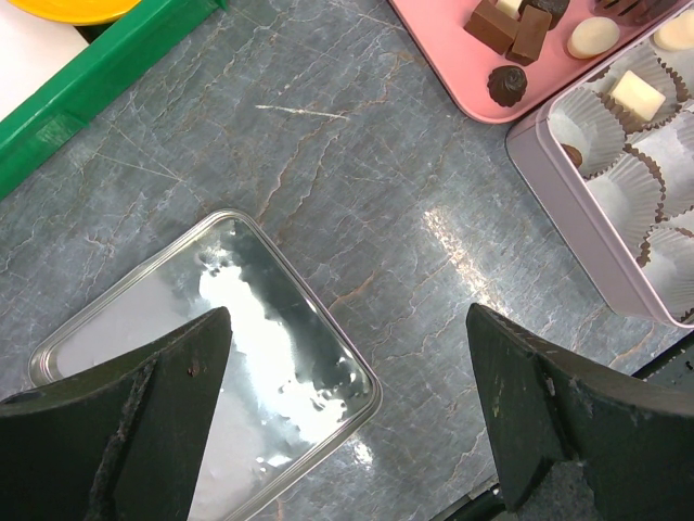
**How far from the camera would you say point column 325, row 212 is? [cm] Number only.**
31.2

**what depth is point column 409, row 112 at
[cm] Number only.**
31.7

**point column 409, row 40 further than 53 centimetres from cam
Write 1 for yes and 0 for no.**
0

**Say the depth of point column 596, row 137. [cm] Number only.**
31.1

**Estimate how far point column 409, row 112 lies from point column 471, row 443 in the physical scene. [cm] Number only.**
25.6

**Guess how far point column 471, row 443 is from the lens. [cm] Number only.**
32.7

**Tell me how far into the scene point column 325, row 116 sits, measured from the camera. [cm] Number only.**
31.1

